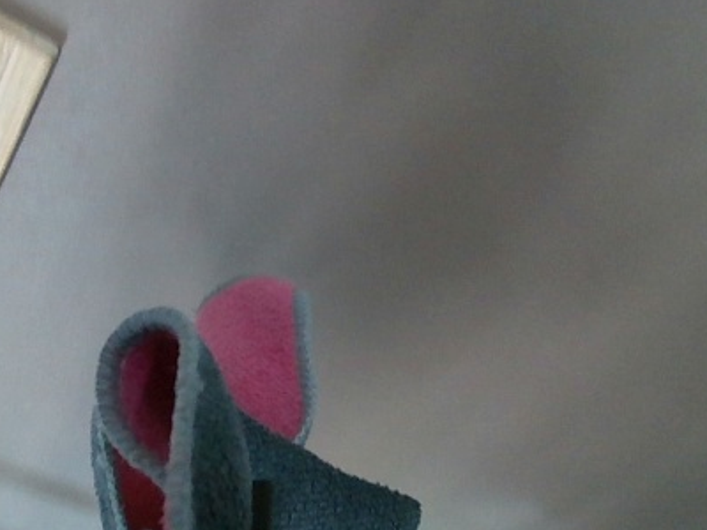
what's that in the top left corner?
Edge of a light wooden piece
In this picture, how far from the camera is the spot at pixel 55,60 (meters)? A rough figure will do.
Around 0.35 m.
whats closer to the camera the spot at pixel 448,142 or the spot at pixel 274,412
The spot at pixel 274,412.
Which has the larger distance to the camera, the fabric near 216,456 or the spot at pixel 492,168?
The spot at pixel 492,168.
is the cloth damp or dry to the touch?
Can't tell from the photo
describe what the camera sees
A folded two-tone cloth, blue-grey on one side and pink on the other, sticks up at the lower left. Behind it is a mostly bare grey surface with soft shadows. A corner of something light and wooden shows at the upper left.
